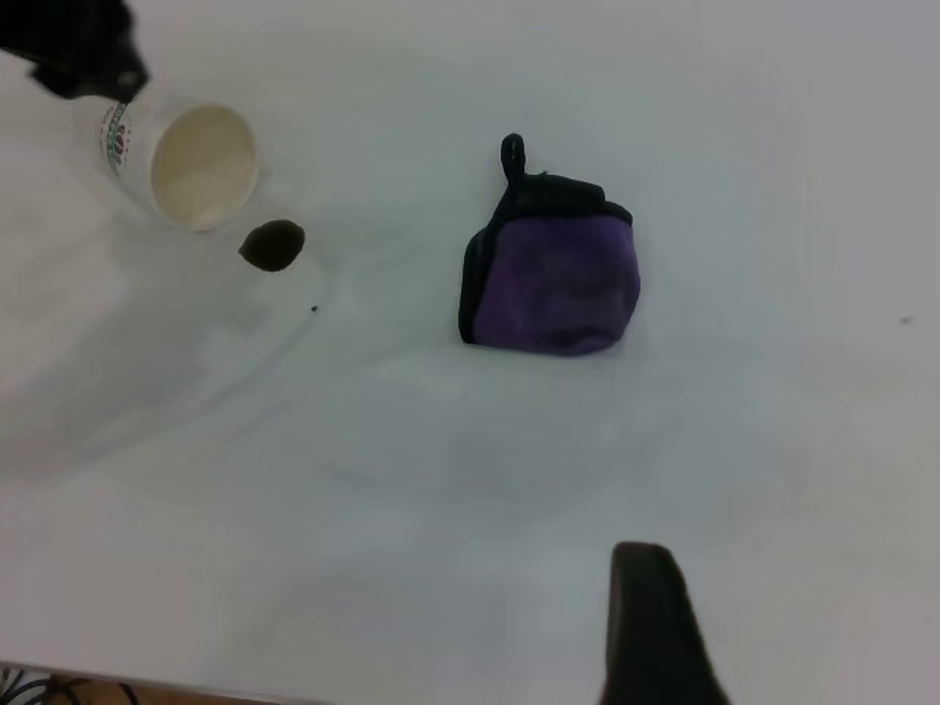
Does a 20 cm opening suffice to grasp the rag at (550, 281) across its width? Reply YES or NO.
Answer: YES.
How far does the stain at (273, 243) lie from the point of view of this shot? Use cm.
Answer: 61.9
